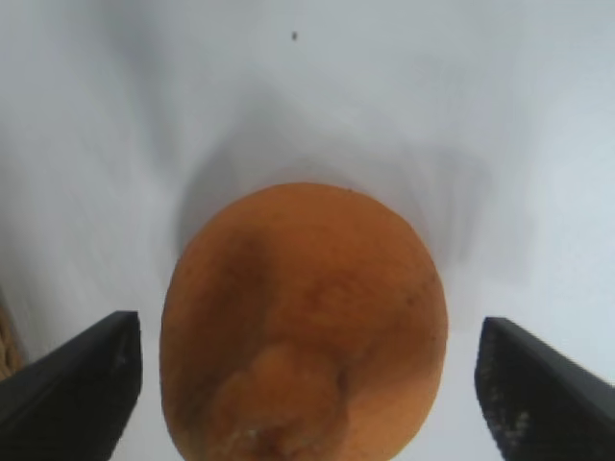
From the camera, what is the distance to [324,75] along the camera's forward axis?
4.91 inches

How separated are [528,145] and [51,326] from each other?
170 mm

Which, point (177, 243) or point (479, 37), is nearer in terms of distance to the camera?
point (479, 37)

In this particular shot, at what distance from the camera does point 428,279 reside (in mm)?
117

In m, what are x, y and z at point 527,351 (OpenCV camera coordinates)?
(0.042, 0.026, 0.098)

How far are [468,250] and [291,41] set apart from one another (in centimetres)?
7.5

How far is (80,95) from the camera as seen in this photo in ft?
0.46

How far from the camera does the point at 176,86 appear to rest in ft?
0.44

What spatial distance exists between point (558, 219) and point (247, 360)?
0.09 meters

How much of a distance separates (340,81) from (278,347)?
0.07 meters

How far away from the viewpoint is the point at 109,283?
166 millimetres

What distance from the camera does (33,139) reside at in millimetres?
148

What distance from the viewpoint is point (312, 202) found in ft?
0.38

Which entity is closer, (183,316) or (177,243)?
(183,316)

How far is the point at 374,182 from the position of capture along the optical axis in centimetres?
13.3

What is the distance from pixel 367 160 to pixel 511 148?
3.7cm

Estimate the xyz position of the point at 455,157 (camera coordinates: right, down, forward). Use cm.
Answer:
(3.7, -1.7, 12.8)

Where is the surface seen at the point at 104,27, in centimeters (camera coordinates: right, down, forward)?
(-5.7, -5.3, 13.2)

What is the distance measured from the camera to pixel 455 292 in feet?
0.47

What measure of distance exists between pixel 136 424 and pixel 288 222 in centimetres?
12.7
